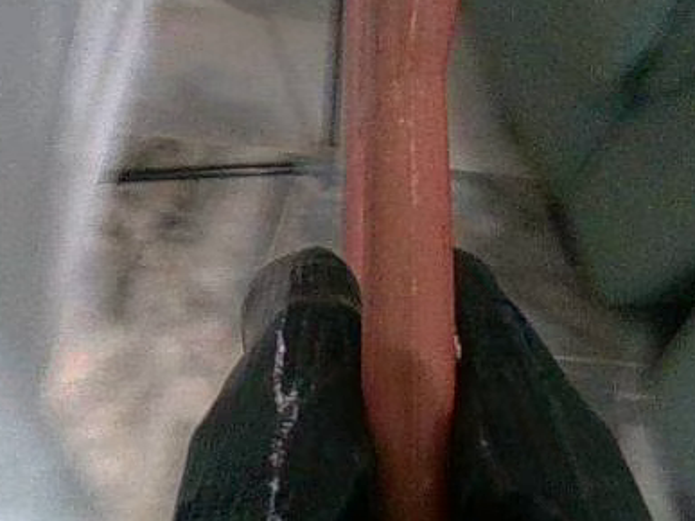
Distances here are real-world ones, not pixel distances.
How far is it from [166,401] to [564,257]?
547mm

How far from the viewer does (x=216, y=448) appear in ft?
0.20

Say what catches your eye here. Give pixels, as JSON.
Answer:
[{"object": "orange hanger", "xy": [403, 105]}]

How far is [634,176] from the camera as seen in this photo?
836mm

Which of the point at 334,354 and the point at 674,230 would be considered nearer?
the point at 334,354

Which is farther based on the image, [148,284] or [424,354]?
[148,284]

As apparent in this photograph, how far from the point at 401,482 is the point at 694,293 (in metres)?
0.82

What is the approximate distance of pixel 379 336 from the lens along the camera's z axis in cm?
6.6

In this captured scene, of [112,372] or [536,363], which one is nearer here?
[536,363]

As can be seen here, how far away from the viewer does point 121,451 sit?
759 mm

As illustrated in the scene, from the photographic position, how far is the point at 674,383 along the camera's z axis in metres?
0.82

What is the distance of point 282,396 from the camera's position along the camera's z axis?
6.2 centimetres

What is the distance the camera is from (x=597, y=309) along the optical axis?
923 mm

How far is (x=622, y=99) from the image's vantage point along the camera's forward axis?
0.82m

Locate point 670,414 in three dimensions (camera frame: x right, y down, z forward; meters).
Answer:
(0.359, 0.171, 0.823)

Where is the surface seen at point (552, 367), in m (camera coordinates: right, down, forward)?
(0.019, 0.010, 0.069)

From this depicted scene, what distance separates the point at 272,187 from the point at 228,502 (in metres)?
0.92

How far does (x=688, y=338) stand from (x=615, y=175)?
201 mm
